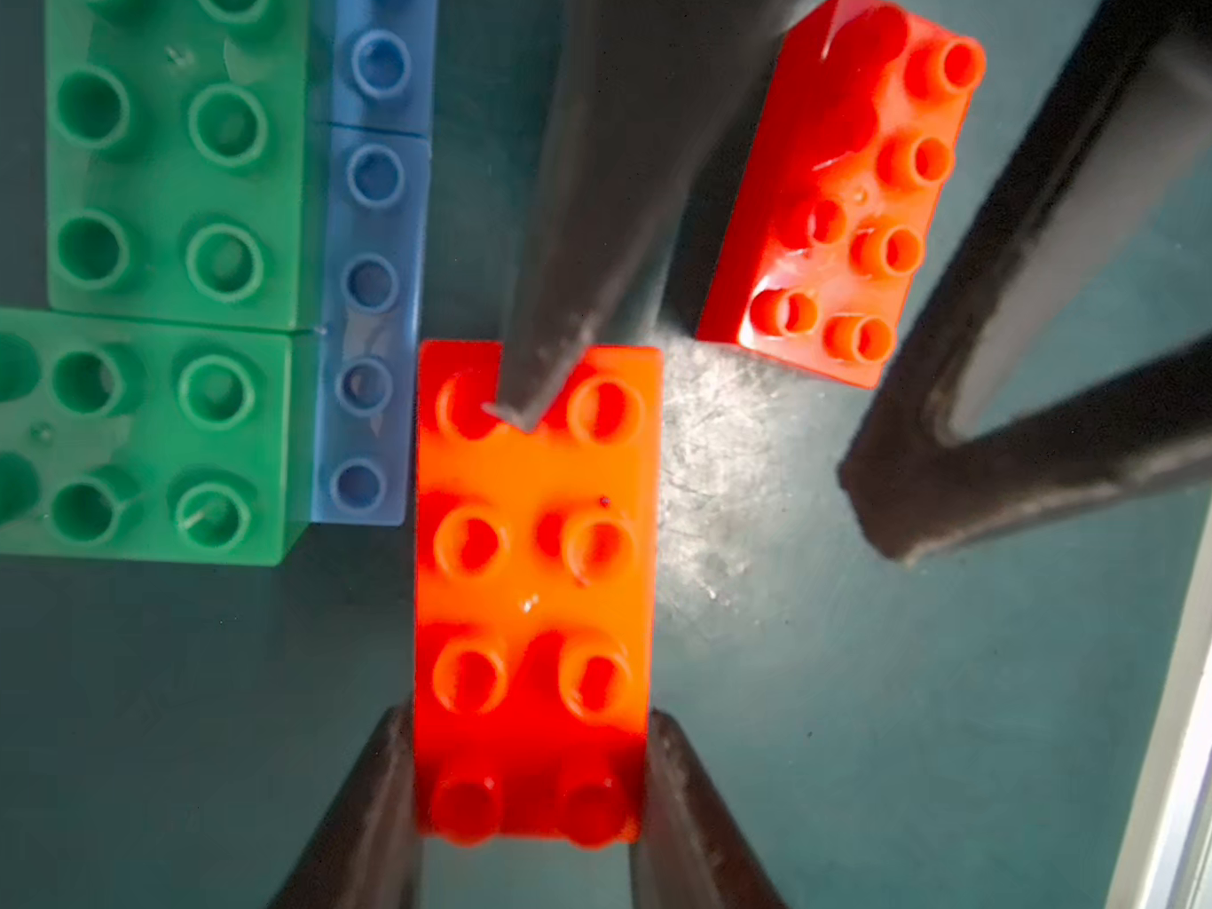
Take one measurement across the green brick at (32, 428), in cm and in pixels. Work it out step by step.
Actual size: about 3.1 cm
Opposite edges: (25, 554), (39, 312)
Size in the image = sqrt((39 - 25)^2 + (554 - 312)^2) = 242 px
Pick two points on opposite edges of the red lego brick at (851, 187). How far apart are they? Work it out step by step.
Actual size: about 3.7 cm
Opposite edges: (750, 155), (932, 214)
Size in the image = sqrt((932 - 750)^2 + (214 - 155)^2) = 191 px
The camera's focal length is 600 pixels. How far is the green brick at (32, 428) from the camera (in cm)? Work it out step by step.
Distance = focal length * actual size / size in the image = 600 * 3.1 / 242 = 7.7 cm
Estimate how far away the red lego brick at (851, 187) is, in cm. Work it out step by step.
Distance = focal length * actual size / size in the image = 600 * 3.7 / 191 = 11.6 cm
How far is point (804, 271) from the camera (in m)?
0.12
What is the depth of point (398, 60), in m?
0.10
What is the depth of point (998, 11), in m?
0.13
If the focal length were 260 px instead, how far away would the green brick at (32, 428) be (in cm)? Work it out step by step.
Distance = focal length * actual size / size in the image = 260 * 3.1 / 242 = 3.3 cm
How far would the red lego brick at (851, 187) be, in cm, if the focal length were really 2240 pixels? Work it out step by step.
Distance = focal length * actual size / size in the image = 2240 * 3.7 / 191 = 43.4 cm
